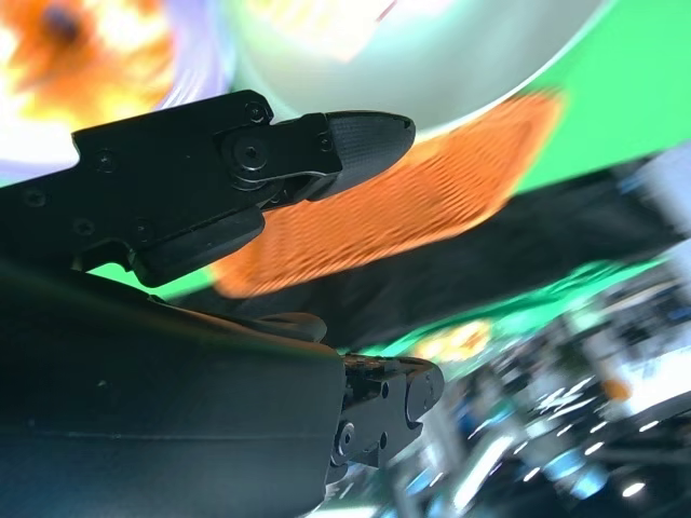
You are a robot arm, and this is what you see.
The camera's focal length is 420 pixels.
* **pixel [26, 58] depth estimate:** 22.0 centimetres
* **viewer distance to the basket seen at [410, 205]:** 43.7 centimetres
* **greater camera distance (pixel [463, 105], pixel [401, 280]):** Pixel [401, 280]
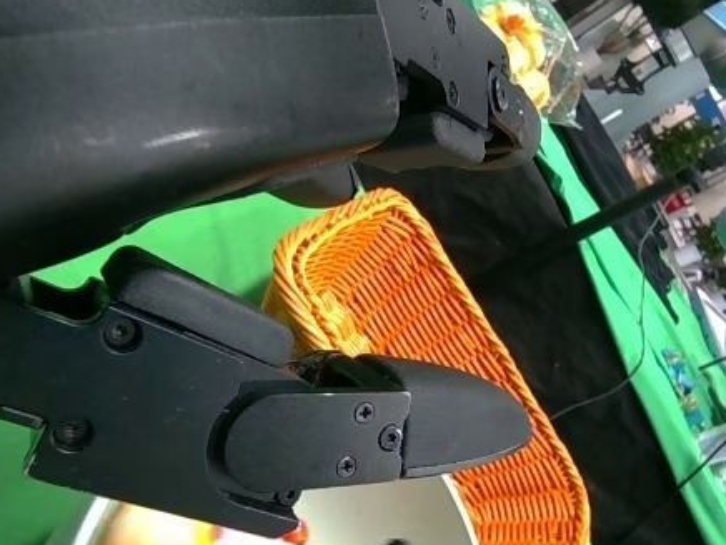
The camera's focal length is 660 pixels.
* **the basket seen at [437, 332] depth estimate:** 47.8 centimetres
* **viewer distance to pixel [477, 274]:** 100.4 centimetres
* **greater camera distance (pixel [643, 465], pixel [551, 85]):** Pixel [551, 85]
